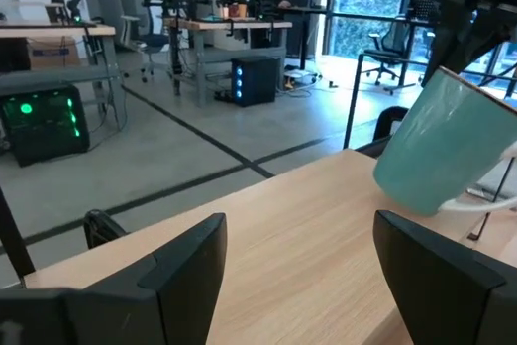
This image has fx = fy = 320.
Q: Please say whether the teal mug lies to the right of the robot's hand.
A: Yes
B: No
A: A
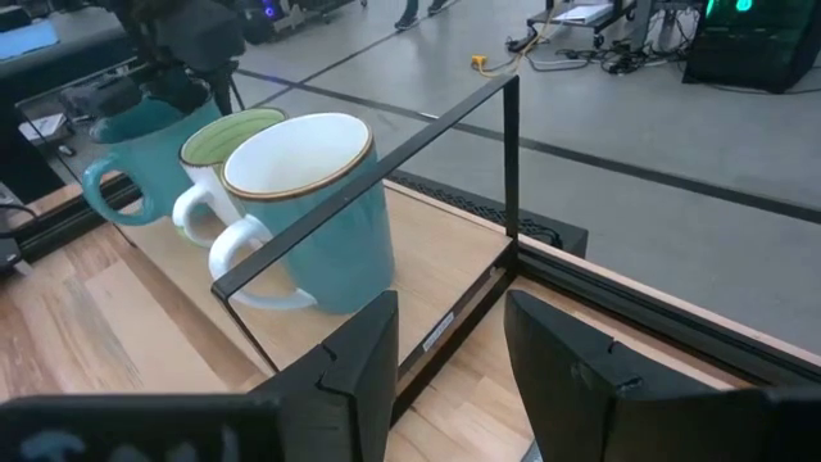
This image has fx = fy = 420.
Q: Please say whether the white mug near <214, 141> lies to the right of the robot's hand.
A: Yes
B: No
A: B
